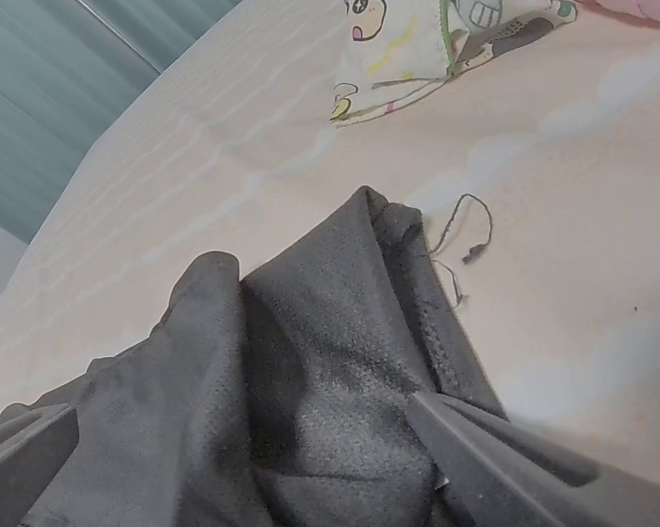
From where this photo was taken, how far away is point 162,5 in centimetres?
112.3cm.

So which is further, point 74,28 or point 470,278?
Point 74,28.

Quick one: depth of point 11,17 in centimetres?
86.3cm.

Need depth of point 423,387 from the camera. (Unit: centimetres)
9.5cm.

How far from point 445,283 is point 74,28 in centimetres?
165.4cm.

